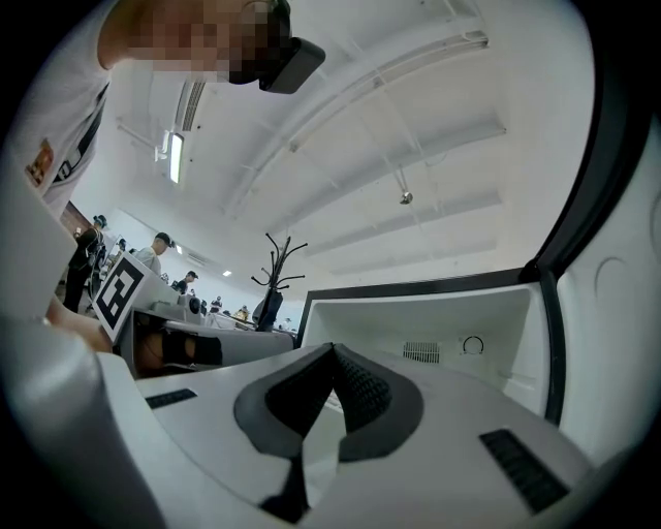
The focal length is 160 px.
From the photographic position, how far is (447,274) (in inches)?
183.72

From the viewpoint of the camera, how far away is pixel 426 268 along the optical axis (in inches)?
193.06

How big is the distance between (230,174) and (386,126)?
353.2cm

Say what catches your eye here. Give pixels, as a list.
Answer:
- coat rack [272, 279]

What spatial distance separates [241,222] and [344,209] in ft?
11.675

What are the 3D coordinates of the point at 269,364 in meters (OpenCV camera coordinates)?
(-0.031, 0.049, 0.066)

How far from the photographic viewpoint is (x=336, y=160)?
279.7cm

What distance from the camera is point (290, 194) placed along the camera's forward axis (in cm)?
369.0

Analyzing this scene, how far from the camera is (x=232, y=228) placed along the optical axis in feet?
15.520

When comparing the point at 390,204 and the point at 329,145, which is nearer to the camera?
the point at 329,145

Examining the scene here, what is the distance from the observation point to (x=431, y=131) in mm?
1915

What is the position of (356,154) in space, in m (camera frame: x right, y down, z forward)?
(0.469, -2.116, 2.614)

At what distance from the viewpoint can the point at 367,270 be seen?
19.420ft

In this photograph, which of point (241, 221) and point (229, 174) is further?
point (241, 221)

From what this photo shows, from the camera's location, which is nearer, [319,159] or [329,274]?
[319,159]

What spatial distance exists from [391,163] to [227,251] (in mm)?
6241

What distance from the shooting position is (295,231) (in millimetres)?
4924

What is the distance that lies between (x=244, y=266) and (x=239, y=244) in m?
1.235
